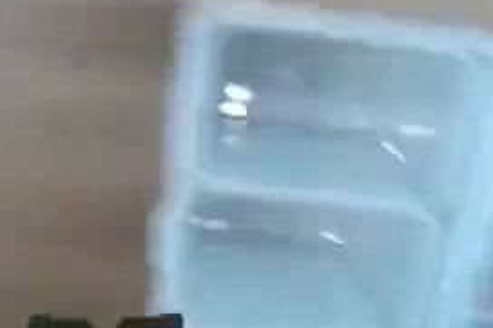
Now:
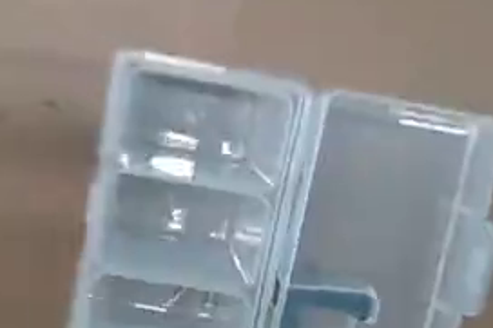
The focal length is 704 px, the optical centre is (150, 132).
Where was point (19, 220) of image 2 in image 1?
[58, 231]
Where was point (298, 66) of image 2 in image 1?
out of view
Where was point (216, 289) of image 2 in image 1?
out of view
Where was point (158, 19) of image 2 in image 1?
out of view
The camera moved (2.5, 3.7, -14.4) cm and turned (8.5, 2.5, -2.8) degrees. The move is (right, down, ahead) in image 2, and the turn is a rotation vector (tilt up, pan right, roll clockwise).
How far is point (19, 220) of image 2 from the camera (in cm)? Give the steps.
In image 1: (58, 231)
Lens distortion: small
Without the rotation = (58, 231) rotated by (-8.5, -2.5, 2.8) degrees = (15, 336)
Disparity in y = 336 - 220 = 116 px
Pixels from centre = 336 - 132 = 204 px
Depth = (focal length * move down - pixels from centre * move ahead) / disparity = (704 * 3.7 - 204 * (-14.4)) / 116 = (2604.8 - (-2937.6)) / 116 = 5542.4 / 116 = 47.8 cm
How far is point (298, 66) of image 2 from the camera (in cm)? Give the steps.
In image 1: out of view, so can't triangulate
Depth ~ 47.0 cm
